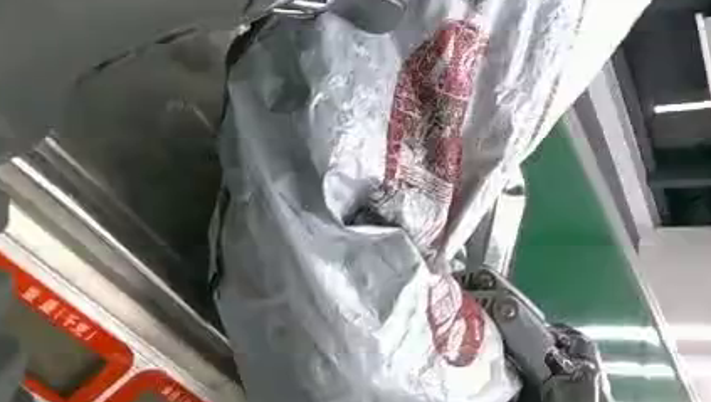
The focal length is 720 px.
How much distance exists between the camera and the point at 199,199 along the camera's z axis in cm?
23.1

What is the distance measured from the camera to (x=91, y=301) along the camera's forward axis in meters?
0.203

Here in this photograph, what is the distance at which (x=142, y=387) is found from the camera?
0.733ft

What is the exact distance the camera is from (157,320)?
218 millimetres

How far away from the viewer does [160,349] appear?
22.2 centimetres
